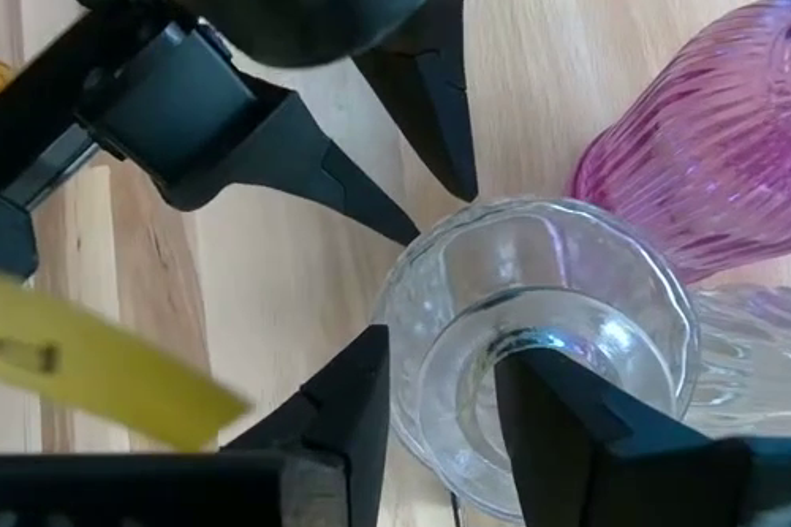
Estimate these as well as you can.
fingertips to the slim pink vase seen at (739, 166) under 0.2 meters? (yes/no)
Yes.
